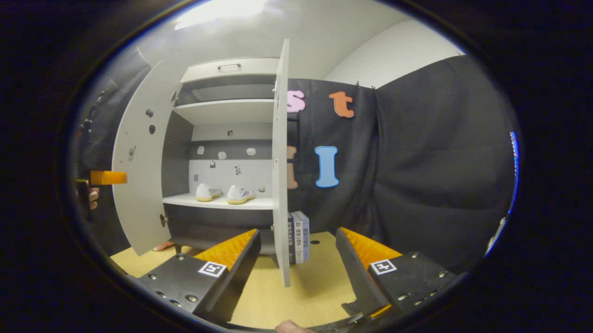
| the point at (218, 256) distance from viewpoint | 8 cm |
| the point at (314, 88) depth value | 104 cm |
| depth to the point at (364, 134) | 101 cm |
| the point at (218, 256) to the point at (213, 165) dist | 76 cm |
